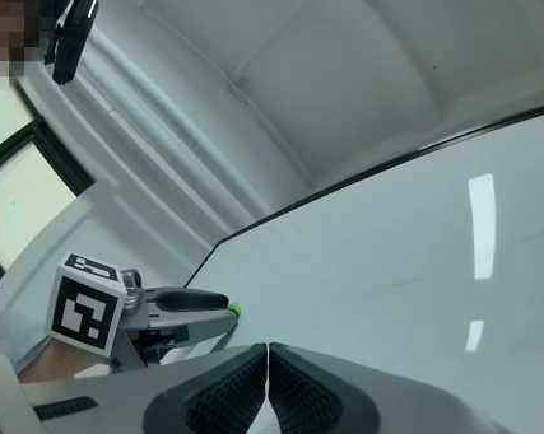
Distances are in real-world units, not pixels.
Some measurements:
As the crow flies, point x=156, y=181 to point x=227, y=218 is 22.0 inches.
When point x=156, y=181 and point x=380, y=145 are compared by distance to the camera, the closer is point x=156, y=181.
Of point x=231, y=295 and point x=324, y=98, the camera is closer to point x=231, y=295.
In the comparison between point x=166, y=246 and point x=259, y=171, the closer to the camera is point x=166, y=246.
The camera depth at point x=227, y=218 is 41.2 inches.
Taking depth into account, point x=231, y=295 and point x=324, y=98 are 71.1 inches apart.
